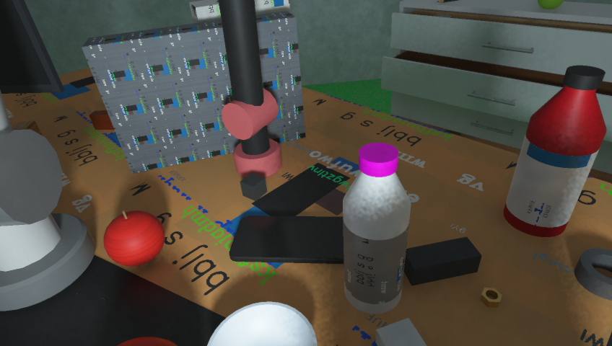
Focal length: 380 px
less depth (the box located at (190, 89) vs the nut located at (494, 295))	nut
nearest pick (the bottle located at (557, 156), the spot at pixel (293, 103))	bottle located at (557, 156)
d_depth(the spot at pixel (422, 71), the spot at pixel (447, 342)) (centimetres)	105.3
